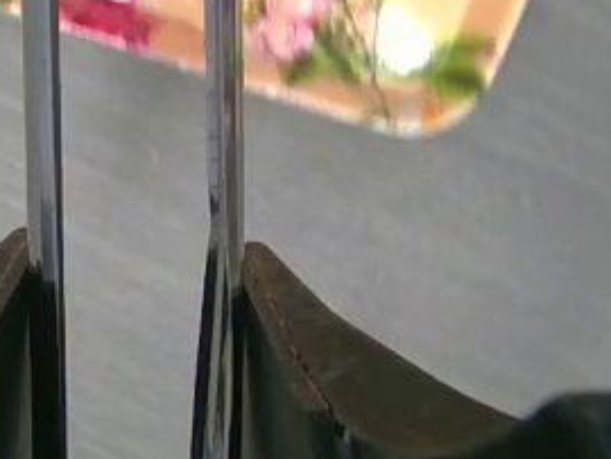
Tell me the distance between the camera and pixel 69,263. [inches] Answer in JSON.
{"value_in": 11.0}
Range to pixel 584,256 (inches)? Answer in JSON.
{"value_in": 11.7}
Along the viewing direction, how far away is pixel 363,132 (inches)? Answer in JSON.
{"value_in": 10.9}
Camera-to-pixel 125,66 range (inches)? Answer in JSON.
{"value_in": 10.3}
